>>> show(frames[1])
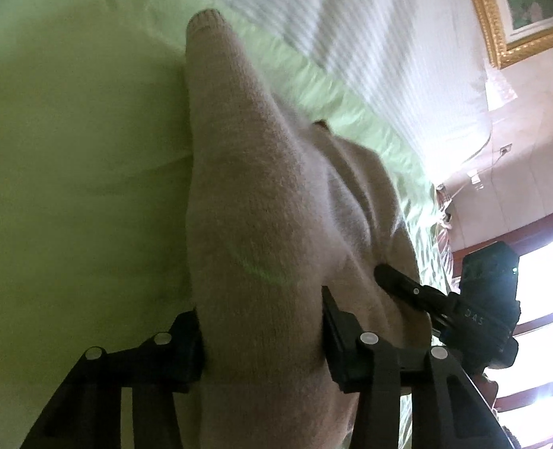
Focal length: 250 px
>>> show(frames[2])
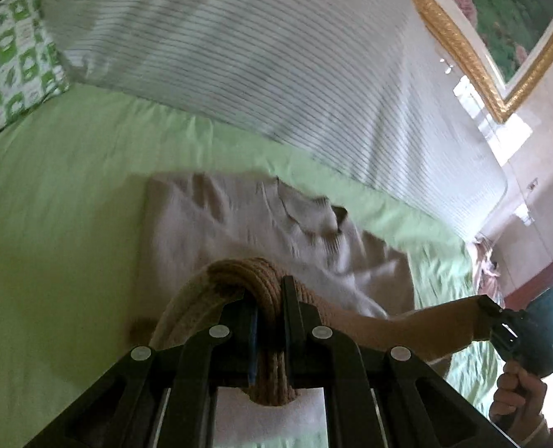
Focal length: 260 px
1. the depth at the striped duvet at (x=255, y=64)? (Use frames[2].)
Approximately 29.3 cm
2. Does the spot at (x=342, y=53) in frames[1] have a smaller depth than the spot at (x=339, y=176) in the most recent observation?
Yep
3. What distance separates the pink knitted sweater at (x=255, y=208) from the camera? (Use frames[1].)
Approximately 9.1 cm
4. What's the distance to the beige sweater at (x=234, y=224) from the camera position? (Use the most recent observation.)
Approximately 29.9 cm
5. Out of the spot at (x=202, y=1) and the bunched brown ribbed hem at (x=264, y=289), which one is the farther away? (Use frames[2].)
The spot at (x=202, y=1)
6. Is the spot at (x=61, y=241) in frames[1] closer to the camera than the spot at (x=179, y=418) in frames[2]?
Nope
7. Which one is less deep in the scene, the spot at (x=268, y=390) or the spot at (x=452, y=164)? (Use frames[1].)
The spot at (x=268, y=390)
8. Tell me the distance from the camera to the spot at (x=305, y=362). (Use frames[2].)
Approximately 6.9 cm
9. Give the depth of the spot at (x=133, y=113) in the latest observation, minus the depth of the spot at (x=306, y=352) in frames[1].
20.2 cm
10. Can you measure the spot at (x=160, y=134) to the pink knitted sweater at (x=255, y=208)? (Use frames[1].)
Approximately 9.1 cm
